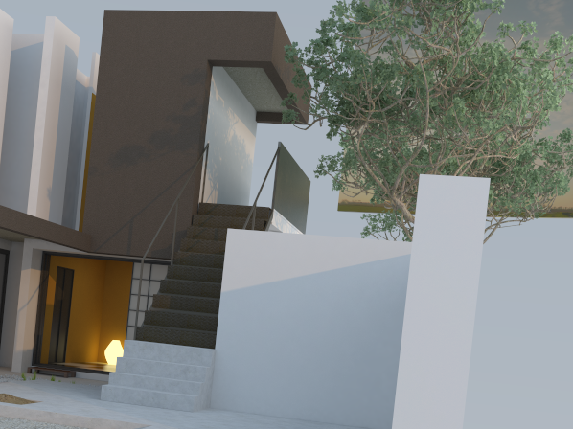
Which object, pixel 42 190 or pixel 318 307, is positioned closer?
pixel 318 307

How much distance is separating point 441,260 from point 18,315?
9.31 metres

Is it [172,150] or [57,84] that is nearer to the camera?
[172,150]

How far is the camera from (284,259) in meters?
10.4

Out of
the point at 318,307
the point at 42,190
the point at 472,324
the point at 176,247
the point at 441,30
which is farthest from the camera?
the point at 42,190

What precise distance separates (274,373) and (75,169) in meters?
8.45

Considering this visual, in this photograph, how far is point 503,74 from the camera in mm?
11846

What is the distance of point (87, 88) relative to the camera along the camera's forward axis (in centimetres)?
1737

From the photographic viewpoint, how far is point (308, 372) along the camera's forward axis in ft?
33.2

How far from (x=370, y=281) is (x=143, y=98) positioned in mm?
5196

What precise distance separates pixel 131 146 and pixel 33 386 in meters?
4.29

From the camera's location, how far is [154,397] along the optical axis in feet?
31.6

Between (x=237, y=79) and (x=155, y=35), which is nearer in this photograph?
(x=155, y=35)

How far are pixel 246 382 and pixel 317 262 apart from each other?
5.58 ft

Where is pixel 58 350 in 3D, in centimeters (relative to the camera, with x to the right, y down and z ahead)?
(-407, 241, 1478)

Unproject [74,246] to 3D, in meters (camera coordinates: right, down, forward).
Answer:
(-3.17, 0.47, 12.57)

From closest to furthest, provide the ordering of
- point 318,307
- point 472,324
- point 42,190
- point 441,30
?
1. point 472,324
2. point 318,307
3. point 441,30
4. point 42,190

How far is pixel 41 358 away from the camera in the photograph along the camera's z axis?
1409 cm

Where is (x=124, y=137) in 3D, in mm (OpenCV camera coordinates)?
(-2516, -1181, 13307)

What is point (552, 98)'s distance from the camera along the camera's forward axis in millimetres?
10761

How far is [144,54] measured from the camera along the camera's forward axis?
13457 mm

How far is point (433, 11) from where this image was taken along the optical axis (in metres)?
9.93

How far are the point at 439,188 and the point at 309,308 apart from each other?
14.3ft
